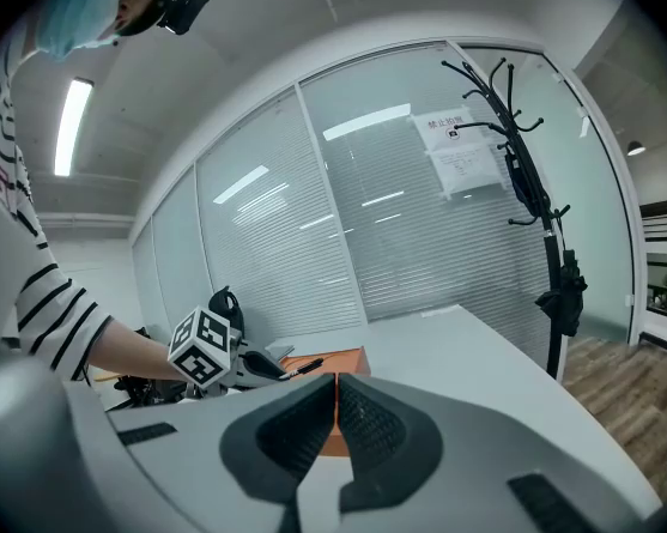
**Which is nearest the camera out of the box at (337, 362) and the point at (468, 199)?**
The box at (337, 362)

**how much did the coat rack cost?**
Can't tell the coat rack's price from a photo.

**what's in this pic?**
A person in a striped top and face mask holds a device with a marker cube over a white table with an orange-brown box on it, with frosted glass panels and a black coat rack behind.

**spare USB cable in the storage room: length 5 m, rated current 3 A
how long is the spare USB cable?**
5 m

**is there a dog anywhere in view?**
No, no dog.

